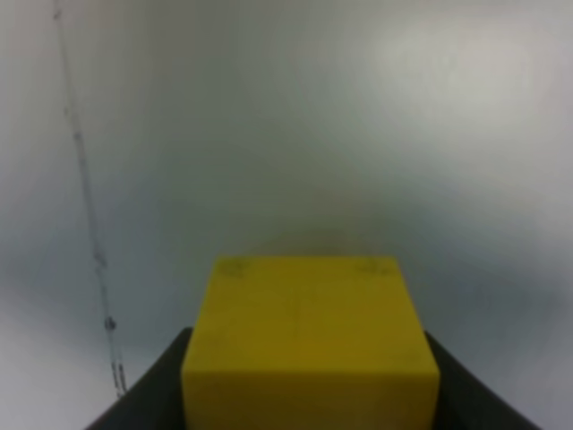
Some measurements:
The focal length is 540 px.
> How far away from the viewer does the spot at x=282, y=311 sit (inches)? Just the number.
4
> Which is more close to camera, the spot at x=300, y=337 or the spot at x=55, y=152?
spot at x=300, y=337
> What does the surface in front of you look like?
It is a plain, smooth, pale grey surface with a thin dark line running down its left side.
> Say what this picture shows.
A yellow block-like object is seen close up at the bottom of the view, between dark gripper parts, against a pale grey surface.
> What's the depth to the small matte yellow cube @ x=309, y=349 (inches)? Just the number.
4
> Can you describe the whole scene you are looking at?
A yellow, block-shaped object fills the bottom middle of the view, with dark parts that look like your gripper on either side of it. Behind it is a smooth grey surface with soft bright patches and shadows. A thin, dark, uneven line with small spots runs down the left side of that surface.
